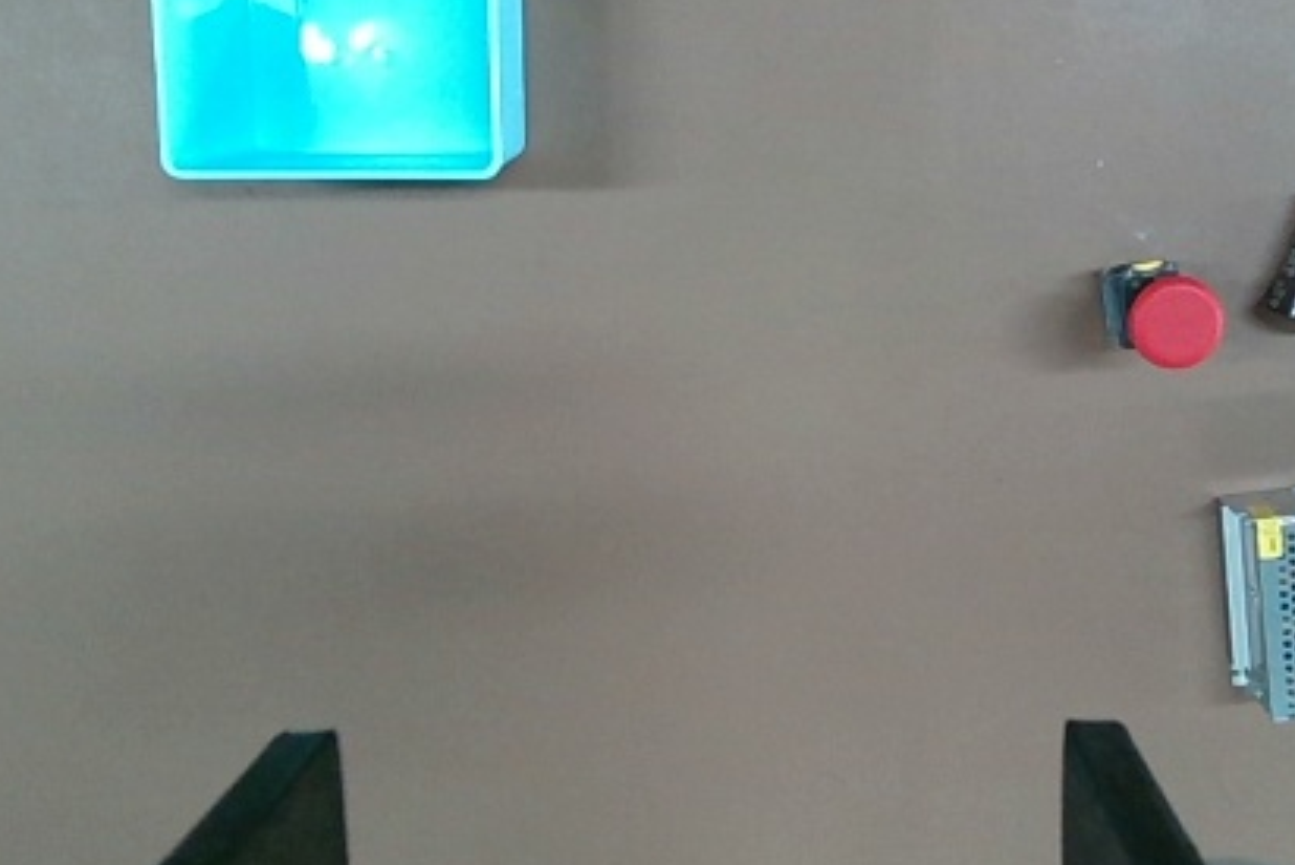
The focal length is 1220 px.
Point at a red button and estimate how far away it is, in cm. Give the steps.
Pixel: (1177, 312)
Edge pixels: (1129, 322), (1224, 322)
Apparent size = 1224 - 1129 = 95 px
Actual size ≈ 3.8 cm
Distance = focal length * actual size / apparent size = 1220 * 3.8 / 95 = 48.8 cm
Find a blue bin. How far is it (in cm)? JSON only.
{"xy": [331, 45], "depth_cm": 56.9}
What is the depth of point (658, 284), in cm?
57.9
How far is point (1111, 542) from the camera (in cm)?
59.1
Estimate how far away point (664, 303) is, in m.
0.580
